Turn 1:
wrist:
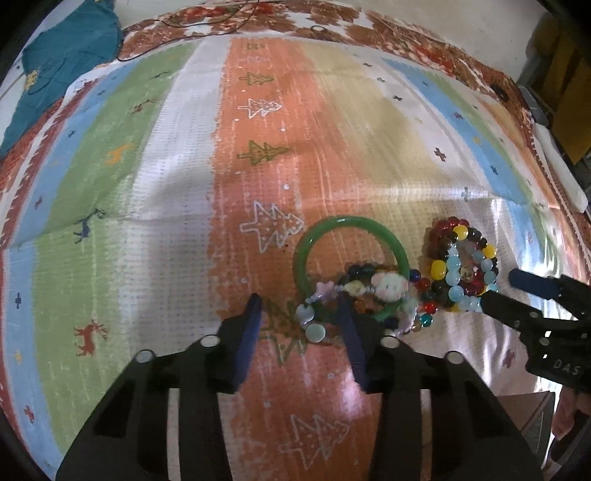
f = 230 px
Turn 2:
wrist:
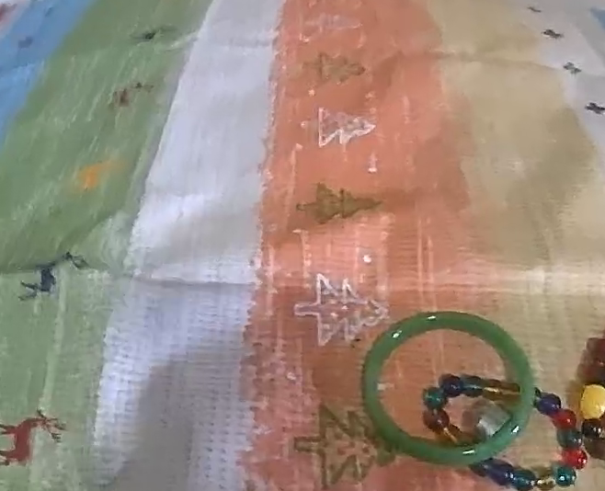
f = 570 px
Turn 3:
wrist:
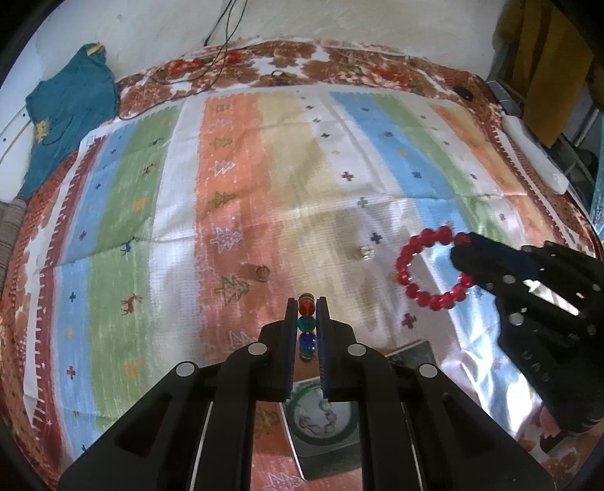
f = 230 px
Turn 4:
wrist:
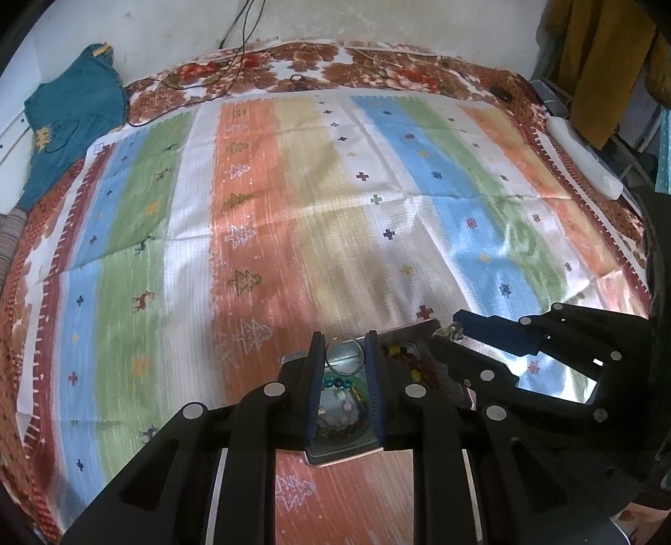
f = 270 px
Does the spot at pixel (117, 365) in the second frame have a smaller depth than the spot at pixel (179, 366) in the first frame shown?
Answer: nope
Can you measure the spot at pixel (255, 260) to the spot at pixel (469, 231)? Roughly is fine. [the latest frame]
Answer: approx. 305 millimetres
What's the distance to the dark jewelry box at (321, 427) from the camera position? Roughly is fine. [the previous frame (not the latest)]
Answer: approx. 184 millimetres
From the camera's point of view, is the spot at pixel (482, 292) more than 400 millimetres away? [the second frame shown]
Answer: nope
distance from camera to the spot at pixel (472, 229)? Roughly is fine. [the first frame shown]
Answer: approx. 152 millimetres
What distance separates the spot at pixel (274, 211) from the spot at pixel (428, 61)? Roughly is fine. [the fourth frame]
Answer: approx. 856 millimetres
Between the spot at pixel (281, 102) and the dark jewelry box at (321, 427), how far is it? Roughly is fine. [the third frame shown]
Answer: approx. 586 millimetres
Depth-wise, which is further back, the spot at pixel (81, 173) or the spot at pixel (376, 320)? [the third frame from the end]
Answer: the spot at pixel (81, 173)
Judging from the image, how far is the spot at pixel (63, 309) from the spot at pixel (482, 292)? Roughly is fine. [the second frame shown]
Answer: approx. 202 millimetres
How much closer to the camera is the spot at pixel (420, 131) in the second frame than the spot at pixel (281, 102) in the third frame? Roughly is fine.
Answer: 107 millimetres
